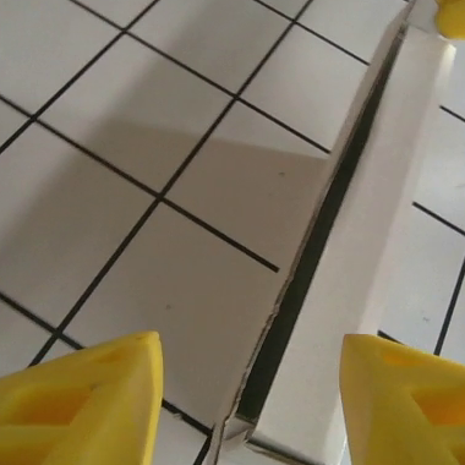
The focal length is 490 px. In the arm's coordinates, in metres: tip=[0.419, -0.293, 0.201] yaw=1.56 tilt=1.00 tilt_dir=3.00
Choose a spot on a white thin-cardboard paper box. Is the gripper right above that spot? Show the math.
White thin-cardboard paper box: at (283, 425)
Going straight down, the gripper lands at: (175, 419)
Gap right in the image ~ 0.023 m
Gap up in the image ~ -0.009 m
Image right, in the arm's axes = (cos(yaw), sin(yaw)) = (cos(1.56), sin(1.56)) = (0.011, 1.000)
Image up, in the arm's axes = (-sin(yaw), cos(yaw)) = (-1.000, 0.011)
Move = gap right * image right + gap up * image up = 0.023 * (0.011, 1.000) + (-0.009) * (-1.000, 0.011) = (0.009, 0.023) m
Target = tip + move = (0.419, -0.293) + (0.009, 0.023) = (0.428, -0.270) m
Length of the move = sqrt(0.009**2 + 0.023**2) = 0.025 m
Lined up (within 0.02 m)? 0.025 >= 0.02, so no
